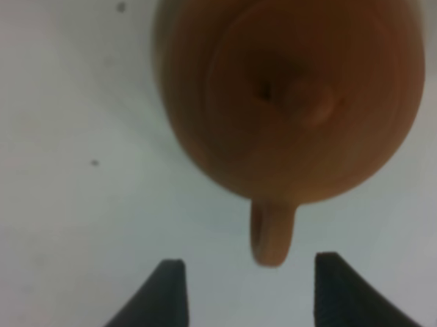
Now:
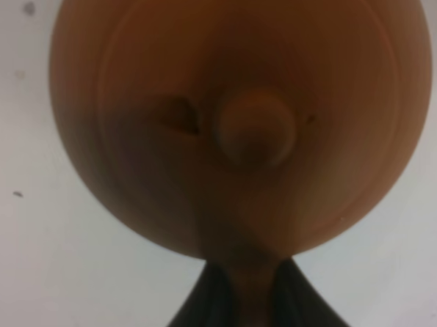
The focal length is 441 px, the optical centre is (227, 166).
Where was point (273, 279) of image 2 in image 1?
on the gripper
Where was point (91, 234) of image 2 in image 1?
[145, 205]
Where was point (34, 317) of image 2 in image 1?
[90, 279]
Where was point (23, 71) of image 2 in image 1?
[103, 62]
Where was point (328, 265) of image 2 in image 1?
[351, 244]
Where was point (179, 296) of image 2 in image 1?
[217, 266]
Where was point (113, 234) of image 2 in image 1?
[164, 206]
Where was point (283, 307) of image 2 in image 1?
on the gripper
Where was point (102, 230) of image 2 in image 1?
[155, 202]
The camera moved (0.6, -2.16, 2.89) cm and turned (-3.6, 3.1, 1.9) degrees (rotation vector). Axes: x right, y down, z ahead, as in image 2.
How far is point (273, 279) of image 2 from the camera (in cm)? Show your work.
In image 1: it moves with the camera, so can't triangulate
Estimated depth ~ 10.4 cm
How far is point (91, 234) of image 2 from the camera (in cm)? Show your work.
In image 1: (145, 205)
Lens distortion: small
Without the rotation = (145, 205) rotated by (3.6, -3.1, -1.9) degrees = (121, 181)
Shift in y = 181 - 234 = -53 px
Pixels from centre = 181 - 166 = 15 px
Depth = (focal length * move down - pixels from centre * move ahead) / shift = (441 * (-2.16) - 15 * 2.89) / (-53) = (-952.56 - 43.35) / (-53) = -995.91 / (-53) = 18.8 cm
